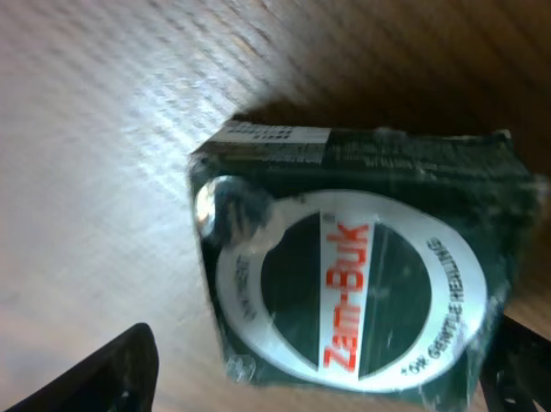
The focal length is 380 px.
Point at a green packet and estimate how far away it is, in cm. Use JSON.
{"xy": [365, 224], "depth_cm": 6.5}
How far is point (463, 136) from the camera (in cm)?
8.1
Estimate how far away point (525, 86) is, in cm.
7.4
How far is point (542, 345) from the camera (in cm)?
7.1
